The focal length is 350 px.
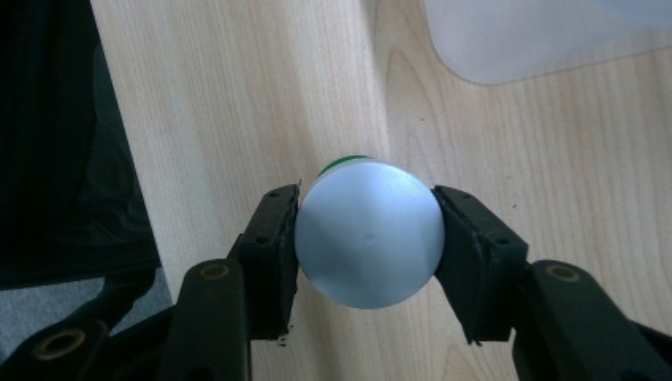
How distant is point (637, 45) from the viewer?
15.8 centimetres

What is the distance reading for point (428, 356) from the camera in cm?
17.5

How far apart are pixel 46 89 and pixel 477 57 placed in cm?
26.4

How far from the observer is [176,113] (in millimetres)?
165

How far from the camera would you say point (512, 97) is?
0.530 feet

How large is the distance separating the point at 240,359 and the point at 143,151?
0.149m

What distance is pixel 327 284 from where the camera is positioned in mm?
90

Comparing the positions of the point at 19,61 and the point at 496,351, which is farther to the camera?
the point at 19,61

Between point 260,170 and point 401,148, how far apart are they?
6.9 centimetres

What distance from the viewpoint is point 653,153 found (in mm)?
163

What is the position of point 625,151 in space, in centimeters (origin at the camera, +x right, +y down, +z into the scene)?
(13.8, -1.8, 16.3)

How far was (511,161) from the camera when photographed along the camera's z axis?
0.539ft

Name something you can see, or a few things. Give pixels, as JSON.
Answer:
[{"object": "clear box", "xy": [546, 35]}]

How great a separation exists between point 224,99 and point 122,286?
0.944ft

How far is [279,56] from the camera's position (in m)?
0.162

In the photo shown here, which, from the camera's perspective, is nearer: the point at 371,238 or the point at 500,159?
the point at 371,238

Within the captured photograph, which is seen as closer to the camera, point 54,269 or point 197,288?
point 197,288

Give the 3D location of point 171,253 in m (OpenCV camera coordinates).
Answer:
(-0.082, 0.032, 0.172)
